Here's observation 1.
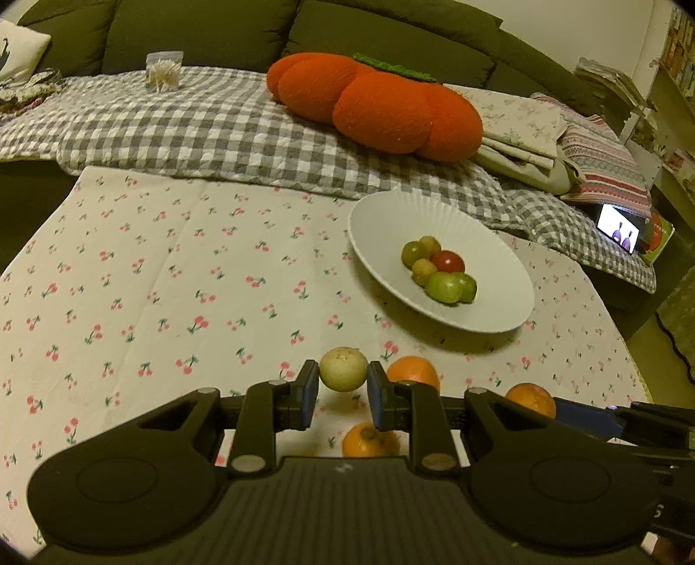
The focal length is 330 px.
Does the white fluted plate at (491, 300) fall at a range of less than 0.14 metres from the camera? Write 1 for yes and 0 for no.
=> 0
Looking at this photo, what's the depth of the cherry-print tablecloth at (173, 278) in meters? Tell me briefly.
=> The depth is 0.251 metres.
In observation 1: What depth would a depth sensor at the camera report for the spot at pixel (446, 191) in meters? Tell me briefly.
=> Estimated at 0.434 metres.
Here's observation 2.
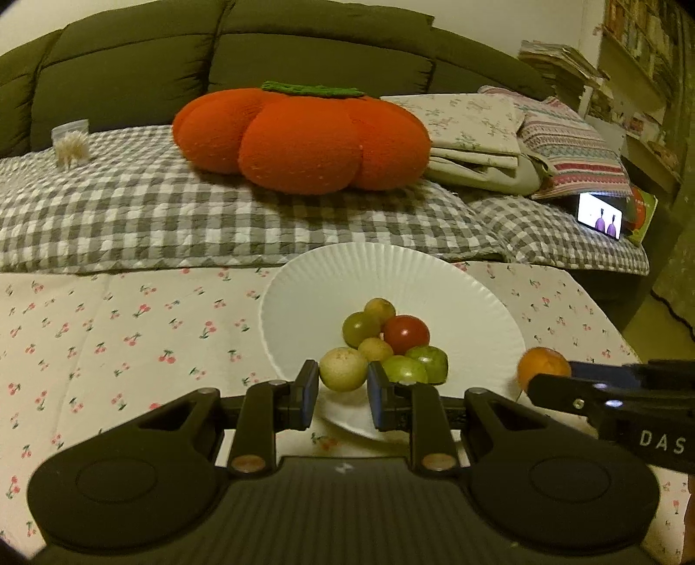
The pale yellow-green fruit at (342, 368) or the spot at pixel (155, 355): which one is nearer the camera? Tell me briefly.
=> The pale yellow-green fruit at (342, 368) is nearer the lens.
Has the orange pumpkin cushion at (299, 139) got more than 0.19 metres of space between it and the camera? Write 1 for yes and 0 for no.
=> 1
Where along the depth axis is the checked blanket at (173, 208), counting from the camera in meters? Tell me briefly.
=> Around 0.303 metres.
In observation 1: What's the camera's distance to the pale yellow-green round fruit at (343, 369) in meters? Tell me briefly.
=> The depth is 0.154 metres.
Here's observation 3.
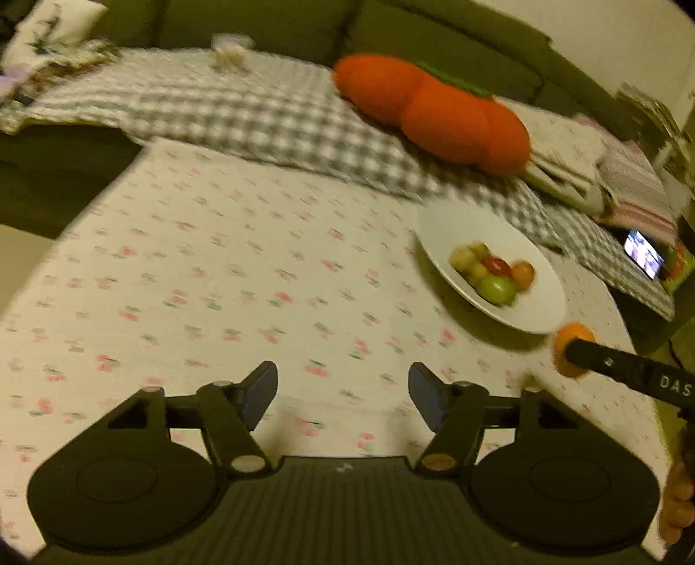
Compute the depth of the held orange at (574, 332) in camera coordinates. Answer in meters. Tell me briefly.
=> It's roughly 0.191 metres from the lens.
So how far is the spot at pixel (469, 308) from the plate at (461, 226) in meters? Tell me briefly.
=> About 0.122 metres.
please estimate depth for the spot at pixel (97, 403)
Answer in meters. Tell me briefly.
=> About 0.162 metres.
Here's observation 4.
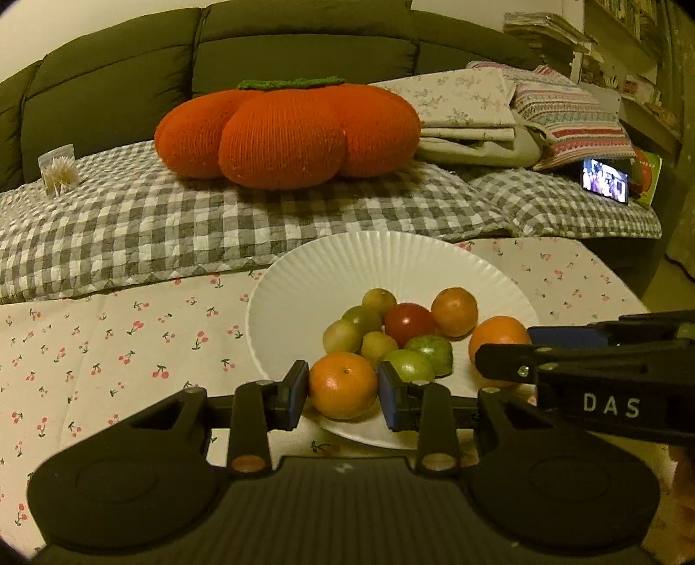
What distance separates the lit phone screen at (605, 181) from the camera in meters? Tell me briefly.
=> About 0.480 metres from the camera.
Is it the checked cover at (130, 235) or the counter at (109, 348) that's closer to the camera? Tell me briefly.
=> The counter is nearer.
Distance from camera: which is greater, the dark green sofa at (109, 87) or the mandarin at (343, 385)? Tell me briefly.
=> My answer is the dark green sofa.
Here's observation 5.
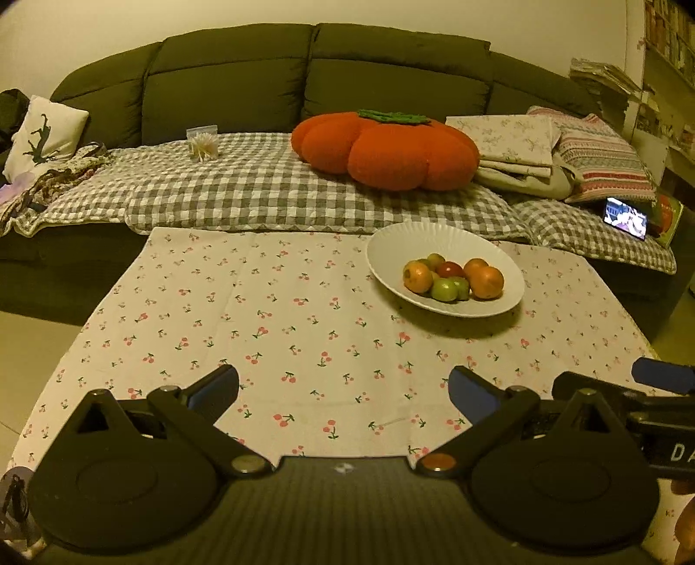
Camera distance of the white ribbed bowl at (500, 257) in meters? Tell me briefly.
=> That's 0.427 metres.
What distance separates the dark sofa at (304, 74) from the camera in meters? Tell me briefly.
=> About 0.853 metres from the camera.
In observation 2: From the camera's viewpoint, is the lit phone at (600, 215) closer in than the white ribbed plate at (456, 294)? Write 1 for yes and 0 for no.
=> 0
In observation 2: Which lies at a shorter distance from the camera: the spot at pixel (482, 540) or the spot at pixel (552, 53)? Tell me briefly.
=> Pretty sure it's the spot at pixel (482, 540).
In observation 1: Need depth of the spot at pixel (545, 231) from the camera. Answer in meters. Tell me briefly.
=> Close to 0.480 metres.
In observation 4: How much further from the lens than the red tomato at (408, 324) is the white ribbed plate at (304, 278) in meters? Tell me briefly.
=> The gap is 0.038 metres.
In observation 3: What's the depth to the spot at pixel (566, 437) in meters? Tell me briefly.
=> Estimated at 0.059 metres.
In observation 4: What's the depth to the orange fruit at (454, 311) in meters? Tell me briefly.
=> About 0.224 metres from the camera.
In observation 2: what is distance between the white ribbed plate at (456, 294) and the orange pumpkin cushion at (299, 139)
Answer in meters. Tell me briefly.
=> I get 0.215 metres.
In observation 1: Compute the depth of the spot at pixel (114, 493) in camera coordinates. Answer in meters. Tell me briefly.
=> The spot at pixel (114, 493) sits about 0.041 metres away.
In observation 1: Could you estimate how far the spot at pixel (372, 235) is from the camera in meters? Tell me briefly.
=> About 0.320 metres.
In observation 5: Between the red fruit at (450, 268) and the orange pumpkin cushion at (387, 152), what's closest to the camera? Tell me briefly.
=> The red fruit sits closer.
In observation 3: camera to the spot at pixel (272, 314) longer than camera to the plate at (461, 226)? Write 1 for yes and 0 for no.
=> 0
